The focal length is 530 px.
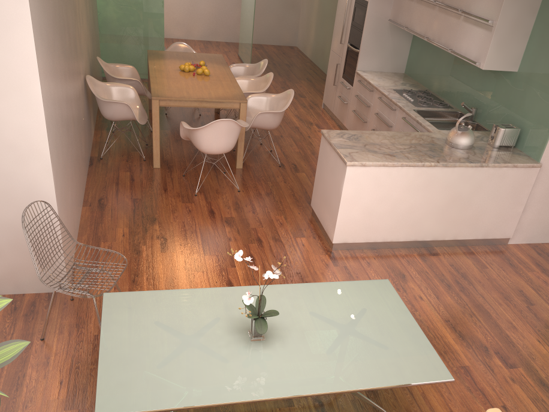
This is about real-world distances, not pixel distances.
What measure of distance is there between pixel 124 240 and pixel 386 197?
2.36 metres

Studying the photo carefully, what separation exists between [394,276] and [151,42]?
6.10m

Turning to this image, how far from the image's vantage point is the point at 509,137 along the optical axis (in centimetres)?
515

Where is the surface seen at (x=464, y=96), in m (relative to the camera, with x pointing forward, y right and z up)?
(6.14, 2.16, 1.23)

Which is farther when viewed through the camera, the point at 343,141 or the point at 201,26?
the point at 201,26

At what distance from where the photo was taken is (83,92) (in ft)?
19.0

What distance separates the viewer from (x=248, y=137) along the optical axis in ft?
23.8

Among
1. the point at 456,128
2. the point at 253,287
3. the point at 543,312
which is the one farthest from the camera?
the point at 456,128

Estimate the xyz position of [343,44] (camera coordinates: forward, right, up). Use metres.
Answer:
(7.86, 1.00, 2.30)

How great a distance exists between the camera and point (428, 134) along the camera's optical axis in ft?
17.5

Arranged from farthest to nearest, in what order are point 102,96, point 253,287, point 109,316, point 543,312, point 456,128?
point 102,96
point 456,128
point 543,312
point 253,287
point 109,316

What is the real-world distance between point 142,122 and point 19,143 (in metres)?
2.74

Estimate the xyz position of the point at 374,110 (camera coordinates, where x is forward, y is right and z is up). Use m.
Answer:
(6.83, 1.26, 1.19)

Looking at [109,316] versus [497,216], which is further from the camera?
[497,216]

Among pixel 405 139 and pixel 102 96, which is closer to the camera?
pixel 405 139

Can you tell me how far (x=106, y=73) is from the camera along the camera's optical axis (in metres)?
6.66

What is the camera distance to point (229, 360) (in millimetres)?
2753

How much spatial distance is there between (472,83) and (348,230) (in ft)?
8.11

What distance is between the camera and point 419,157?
187 inches

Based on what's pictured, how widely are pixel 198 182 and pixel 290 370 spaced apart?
3.49 m

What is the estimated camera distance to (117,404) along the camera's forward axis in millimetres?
2425

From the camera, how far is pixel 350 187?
4.61 m

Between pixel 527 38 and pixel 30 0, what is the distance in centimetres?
429
